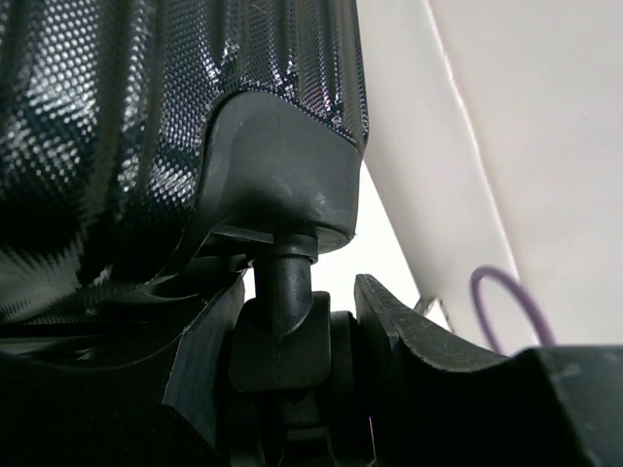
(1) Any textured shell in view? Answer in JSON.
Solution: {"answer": true}
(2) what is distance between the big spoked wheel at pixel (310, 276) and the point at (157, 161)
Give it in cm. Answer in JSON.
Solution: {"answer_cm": null}
